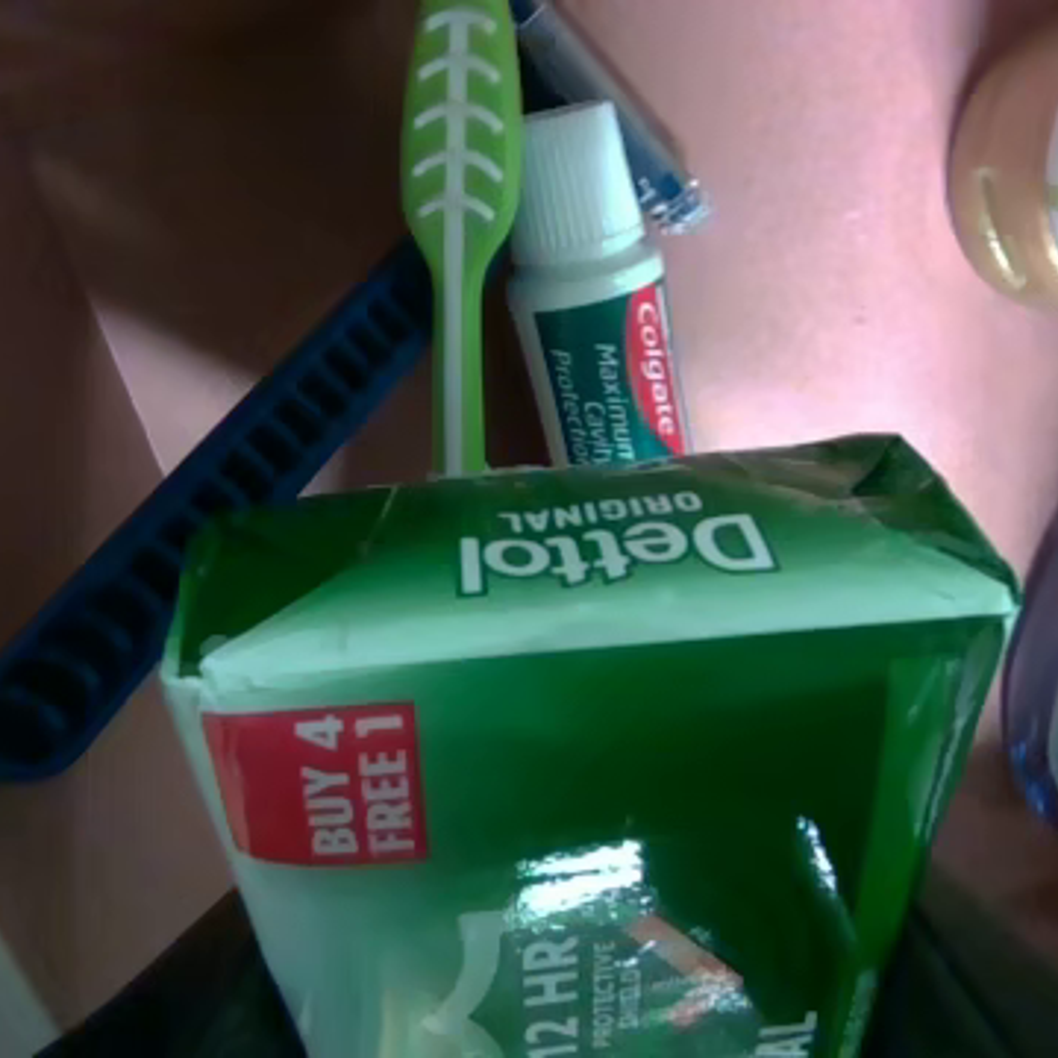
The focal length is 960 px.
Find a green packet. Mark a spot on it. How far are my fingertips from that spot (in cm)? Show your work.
Where the fingertips would meet: pixel (554, 868), depth ~ 9.5 cm
Green packet: pixel (577, 695), depth ~ 5.5 cm
Forward = object depth - fingertip depth = 5.5 - 9.5 = -4.0 cm
Right of the fingertips ~ 0.2 cm
Down from the fingertips ~ -2.4 cm
Total distance = sqrt(forward**2 + right**2 + down**2) = sqrt((-4.0)**2 + 0.2**2 + (-2.4)**2) = 4.7 cm
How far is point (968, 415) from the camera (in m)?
0.162
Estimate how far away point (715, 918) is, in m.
0.065
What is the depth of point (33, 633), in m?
0.081
